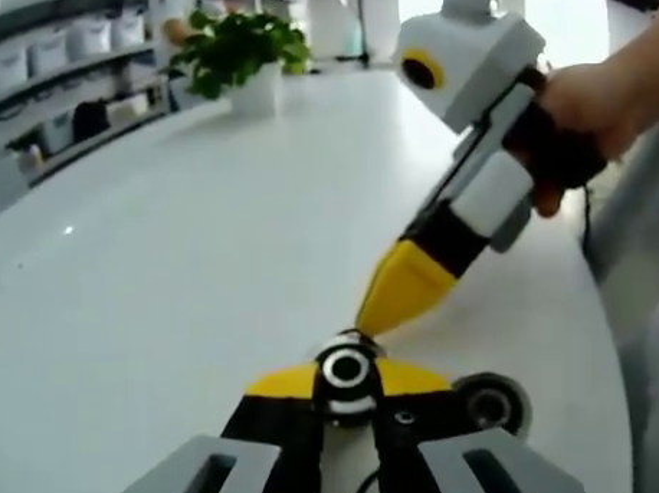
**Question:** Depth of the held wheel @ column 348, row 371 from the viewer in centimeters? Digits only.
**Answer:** 12.5

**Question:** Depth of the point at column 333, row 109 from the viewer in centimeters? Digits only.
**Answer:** 65.5

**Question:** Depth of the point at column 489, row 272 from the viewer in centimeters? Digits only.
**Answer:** 18.8

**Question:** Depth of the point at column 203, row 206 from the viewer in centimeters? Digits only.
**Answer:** 31.2

